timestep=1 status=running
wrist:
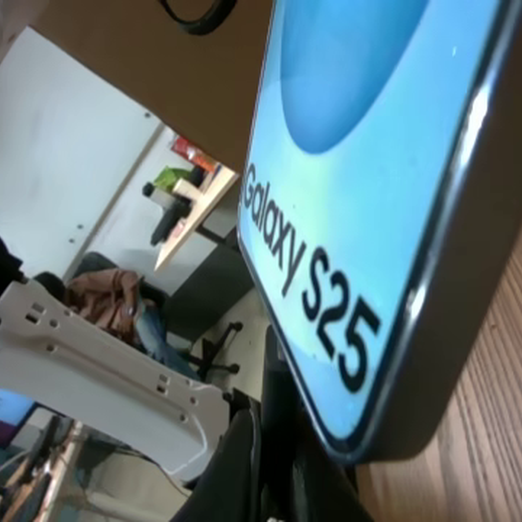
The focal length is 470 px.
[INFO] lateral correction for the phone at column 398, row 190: right
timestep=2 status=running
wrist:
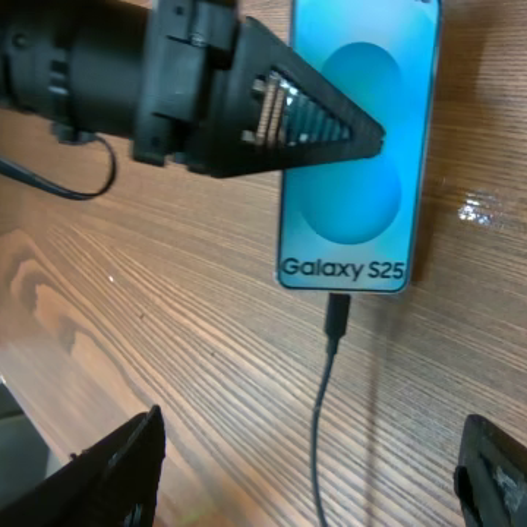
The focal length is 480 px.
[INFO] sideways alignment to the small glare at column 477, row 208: right: 8.1 cm
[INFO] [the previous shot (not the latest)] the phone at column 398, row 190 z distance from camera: 4.0 cm
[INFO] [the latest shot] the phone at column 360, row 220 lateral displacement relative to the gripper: right: 2.2 cm
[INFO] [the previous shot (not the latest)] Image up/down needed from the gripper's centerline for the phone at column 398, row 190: up
